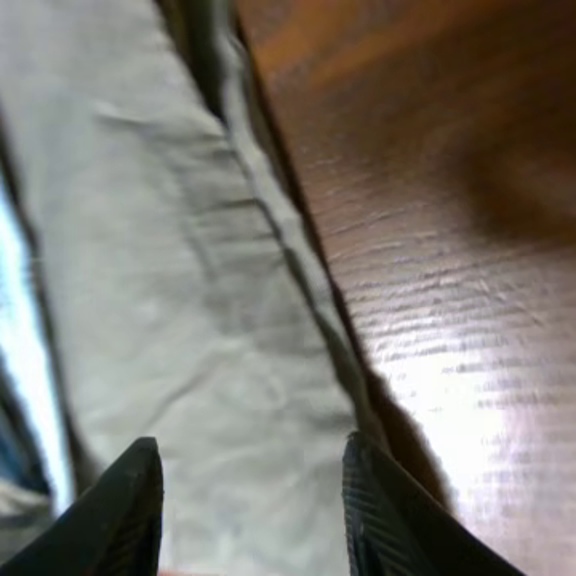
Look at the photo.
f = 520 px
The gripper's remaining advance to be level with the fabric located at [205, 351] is 7 centimetres.
